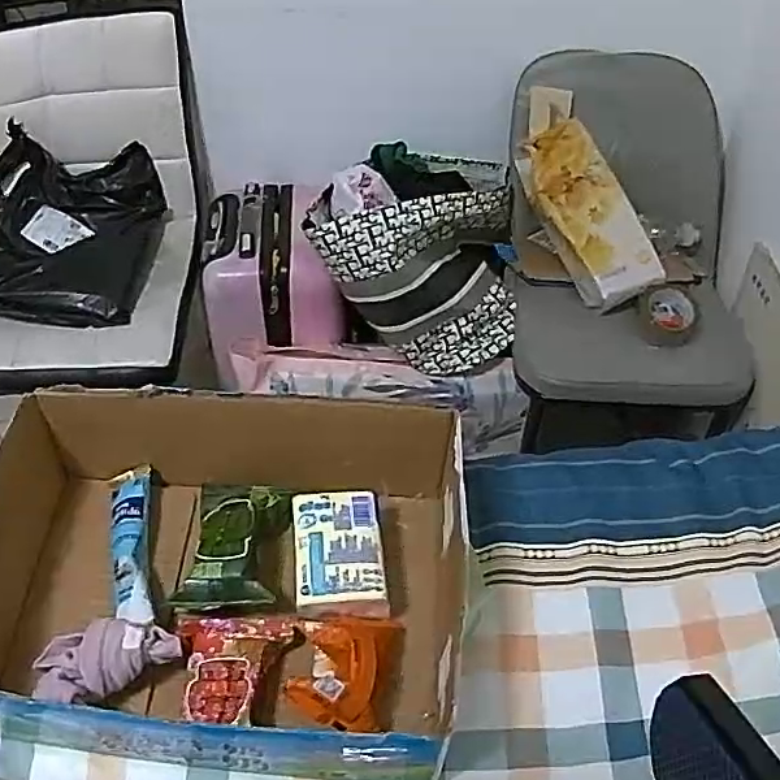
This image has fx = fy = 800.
Placing cropped thumbnails of the orange packet at 347,671 and the blue tube at 133,545 side by side in their original left-to-right order, which would be at the left end, the blue tube at 133,545 or the orange packet at 347,671?

the blue tube

For a person standing where the camera is and facing the same way, which hand, right or left, is farther from the green packet at 226,547?

right

Which vertical edge of the picture, left or right, is nearest to the lilac cloth at 100,662?

left

In this photo, which edge of the orange packet at 347,671 faces toward the red packet at 226,671: right or left?

left

